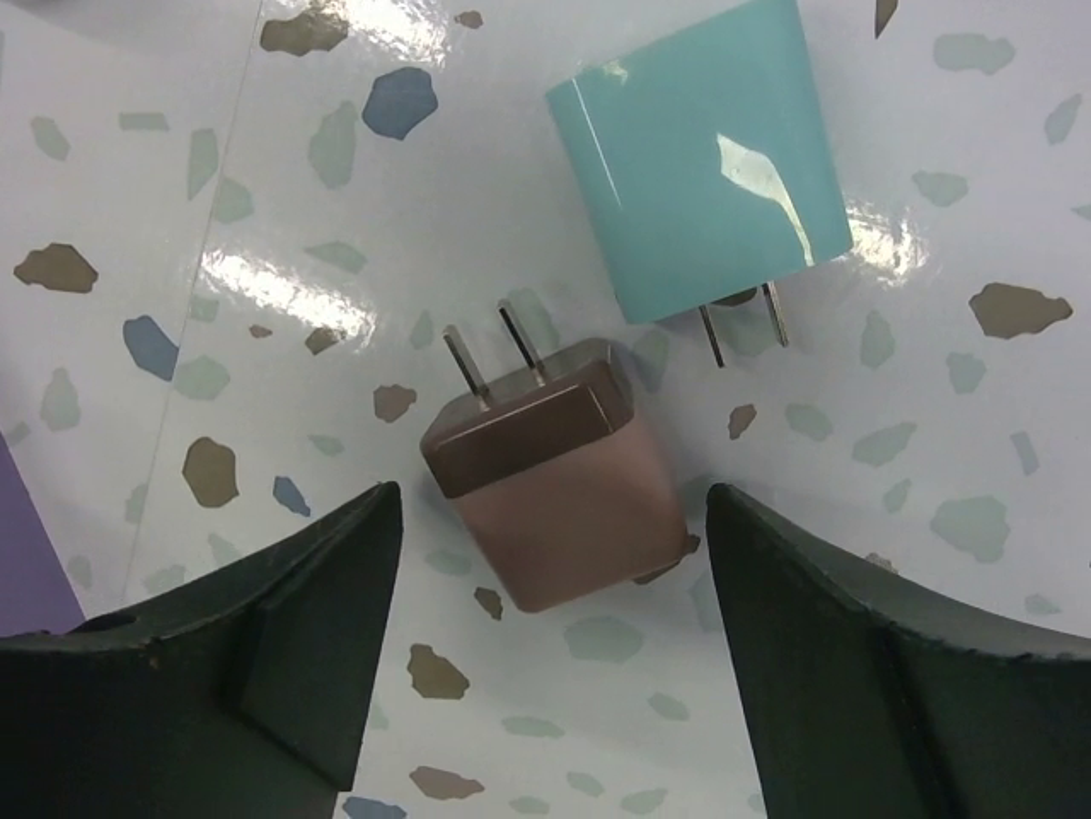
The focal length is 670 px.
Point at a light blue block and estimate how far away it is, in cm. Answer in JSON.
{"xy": [694, 135], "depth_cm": 10.6}
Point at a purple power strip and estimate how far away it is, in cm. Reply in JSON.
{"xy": [36, 592], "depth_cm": 17.3}
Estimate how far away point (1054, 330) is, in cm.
13.6
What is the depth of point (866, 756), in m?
0.073
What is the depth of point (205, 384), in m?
0.157
